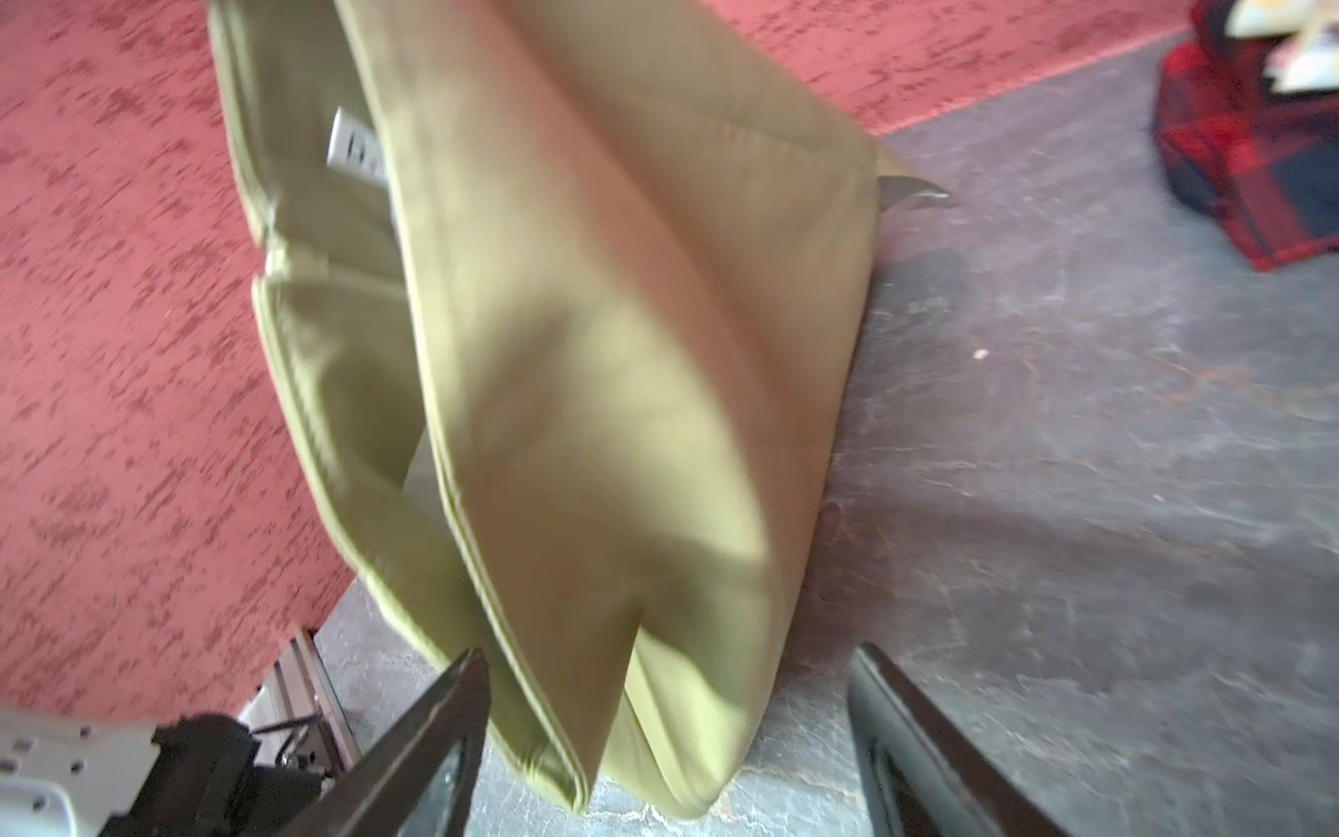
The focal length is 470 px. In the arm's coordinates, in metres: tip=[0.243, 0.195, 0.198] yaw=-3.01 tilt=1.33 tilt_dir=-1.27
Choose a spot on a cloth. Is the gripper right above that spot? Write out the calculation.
Cloth: at (541, 266)
Going straight down, the gripper lands at: (909, 809)
Offset right in the picture ≈ 0.008 m (measured in the arm's xy plane; from this camera angle, the point appears left of the landing spot)
Offset up in the picture ≈ 0.066 m
Picture right, in the arm's axes = (cos(yaw), sin(yaw)) = (cos(-3.01), sin(-3.01)) = (-0.991, -0.131)
Picture up, in the arm's axes = (-sin(yaw), cos(yaw)) = (0.131, -0.991)
Move = offset right × picture right + offset up × picture up = 0.008 × (-0.991, -0.131) + 0.066 × (0.131, -0.991) = (0.001, -0.066) m
Target = tip + move = (0.243, 0.195) + (0.001, -0.066) = (0.244, 0.129) m
Length of the move = √(0.001² + (-0.066)²) = 0.066 m
Lined up (within 0.02 m)? 0.066 ≥ 0.02, so no
